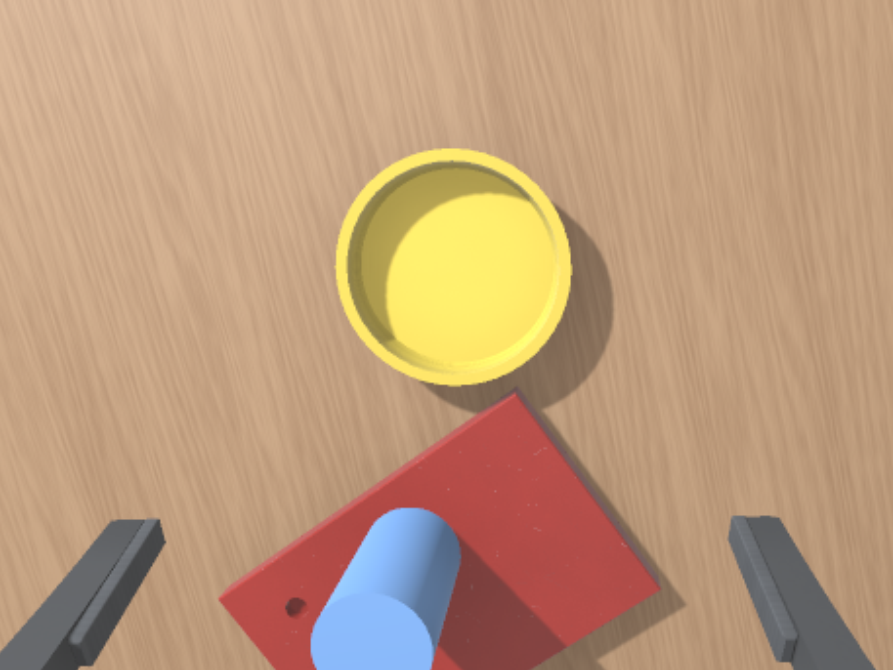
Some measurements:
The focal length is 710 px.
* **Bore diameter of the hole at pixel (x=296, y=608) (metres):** 0.008
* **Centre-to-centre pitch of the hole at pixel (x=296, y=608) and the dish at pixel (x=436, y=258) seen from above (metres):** 0.123
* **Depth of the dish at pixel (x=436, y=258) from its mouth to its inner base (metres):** 0.009
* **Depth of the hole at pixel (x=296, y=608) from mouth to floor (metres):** 0.003
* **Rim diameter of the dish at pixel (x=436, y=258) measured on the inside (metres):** 0.062
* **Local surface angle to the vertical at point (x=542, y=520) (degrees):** 90
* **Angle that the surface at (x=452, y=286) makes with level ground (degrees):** 0
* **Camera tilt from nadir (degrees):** 14
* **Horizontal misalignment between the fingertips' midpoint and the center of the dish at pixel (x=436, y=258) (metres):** 0.038
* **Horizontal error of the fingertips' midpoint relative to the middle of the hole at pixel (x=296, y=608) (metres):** 0.099
